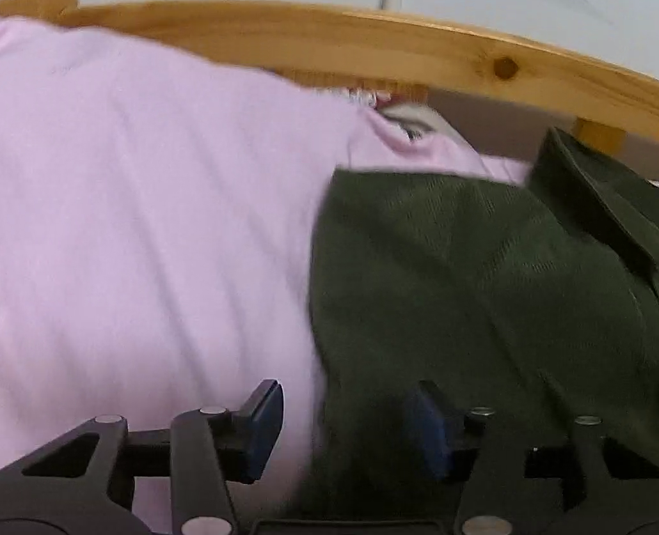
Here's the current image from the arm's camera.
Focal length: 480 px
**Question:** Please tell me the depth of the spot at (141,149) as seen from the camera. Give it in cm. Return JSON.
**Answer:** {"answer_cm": 21.6}

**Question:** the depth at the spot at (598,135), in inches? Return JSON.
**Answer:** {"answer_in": 14.5}

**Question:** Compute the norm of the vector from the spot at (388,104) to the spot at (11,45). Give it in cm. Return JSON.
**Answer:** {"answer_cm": 27.7}

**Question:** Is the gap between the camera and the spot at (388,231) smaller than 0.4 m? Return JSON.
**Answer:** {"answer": true}

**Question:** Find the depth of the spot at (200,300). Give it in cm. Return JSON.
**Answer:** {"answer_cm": 20.0}

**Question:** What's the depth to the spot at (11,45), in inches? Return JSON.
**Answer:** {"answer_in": 9.0}

